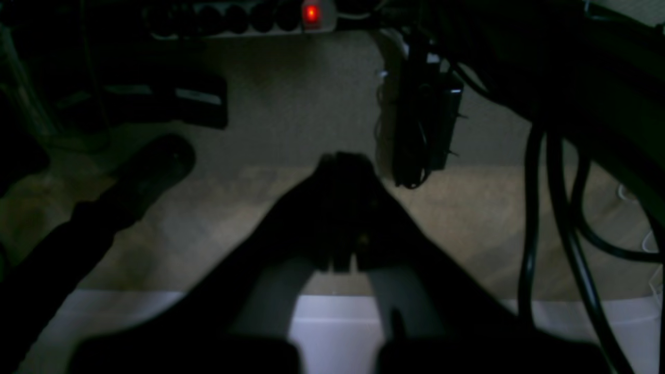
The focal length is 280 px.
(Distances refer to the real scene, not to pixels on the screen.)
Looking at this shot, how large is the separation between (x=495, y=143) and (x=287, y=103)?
0.459m

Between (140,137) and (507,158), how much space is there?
841mm

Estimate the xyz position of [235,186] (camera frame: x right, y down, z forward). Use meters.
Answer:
(-0.267, -0.008, 0.734)

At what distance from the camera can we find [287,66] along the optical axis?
0.557m

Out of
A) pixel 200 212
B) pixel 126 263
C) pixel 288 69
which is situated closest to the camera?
pixel 288 69

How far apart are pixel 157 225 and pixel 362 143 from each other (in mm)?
640

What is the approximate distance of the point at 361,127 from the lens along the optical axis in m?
0.634

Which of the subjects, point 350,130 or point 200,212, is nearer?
point 350,130

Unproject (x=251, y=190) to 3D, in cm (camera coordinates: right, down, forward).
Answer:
(-22.8, 0.1, 74.1)

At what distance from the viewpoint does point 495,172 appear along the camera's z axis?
26.00 inches

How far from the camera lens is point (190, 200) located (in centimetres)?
75.9

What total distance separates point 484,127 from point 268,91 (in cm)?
45.7

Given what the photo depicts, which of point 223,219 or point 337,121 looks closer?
point 337,121

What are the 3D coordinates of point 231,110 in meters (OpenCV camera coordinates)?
(-0.232, -0.173, 0.613)

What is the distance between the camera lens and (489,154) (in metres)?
0.632

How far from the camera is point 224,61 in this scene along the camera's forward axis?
0.549m

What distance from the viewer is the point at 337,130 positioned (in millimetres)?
640

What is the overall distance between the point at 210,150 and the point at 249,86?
195 millimetres

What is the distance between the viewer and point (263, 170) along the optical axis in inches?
27.75

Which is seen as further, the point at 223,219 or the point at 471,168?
the point at 223,219

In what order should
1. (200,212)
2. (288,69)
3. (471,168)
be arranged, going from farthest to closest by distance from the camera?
(200,212) > (471,168) > (288,69)

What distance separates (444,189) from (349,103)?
313 mm

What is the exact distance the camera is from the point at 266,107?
60.9 cm
